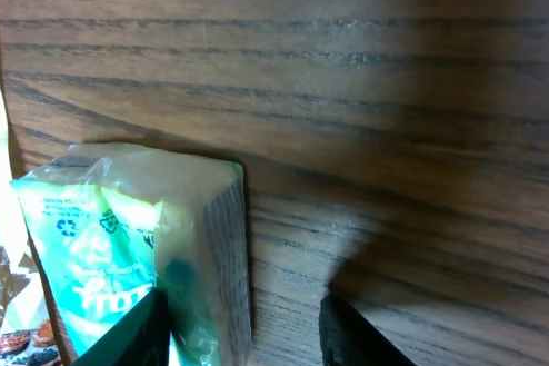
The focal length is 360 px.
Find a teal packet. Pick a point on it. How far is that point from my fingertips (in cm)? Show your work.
Where the fingertips would meet: pixel (252, 311), depth ≈ 9.5 cm
Teal packet: pixel (135, 207), depth ≈ 7.7 cm
Forward = object depth − fingertip depth = 7.7 − 9.5 = -1.8 cm
Right of the fingertips ≈ -2.5 cm
Down from the fingertips ≈ -2.9 cm
Distance = √(forward² + right² + down²) = √((-1.8)² + (-2.5)² + (-2.9)²) = 4.2 cm
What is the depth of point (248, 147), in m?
0.086
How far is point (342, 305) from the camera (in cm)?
8.3
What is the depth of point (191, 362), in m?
0.090
